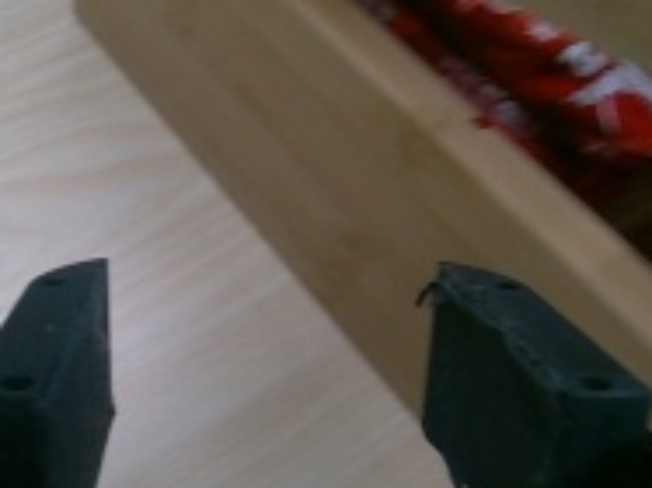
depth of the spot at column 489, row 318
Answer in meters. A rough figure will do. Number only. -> 0.09
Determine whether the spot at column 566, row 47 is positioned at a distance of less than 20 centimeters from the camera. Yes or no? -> yes
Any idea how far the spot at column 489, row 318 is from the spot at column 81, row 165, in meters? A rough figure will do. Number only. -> 0.17
